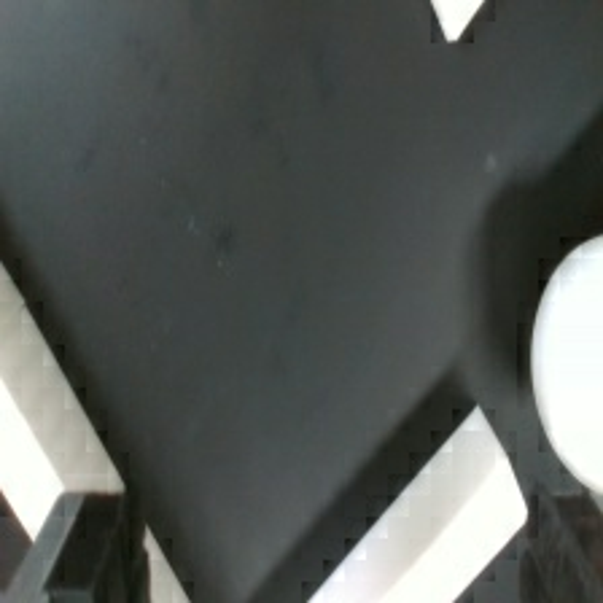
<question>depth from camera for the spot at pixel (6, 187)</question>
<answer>Close to 18.4 cm.</answer>
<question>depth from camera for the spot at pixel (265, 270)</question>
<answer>Close to 19.5 cm.</answer>
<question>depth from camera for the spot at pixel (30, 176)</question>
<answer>Close to 18.4 cm.</answer>
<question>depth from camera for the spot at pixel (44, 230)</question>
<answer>Close to 18.8 cm.</answer>
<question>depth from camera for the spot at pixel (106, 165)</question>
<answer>Close to 18.4 cm.</answer>
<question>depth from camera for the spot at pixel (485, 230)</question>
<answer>Close to 19.5 cm.</answer>
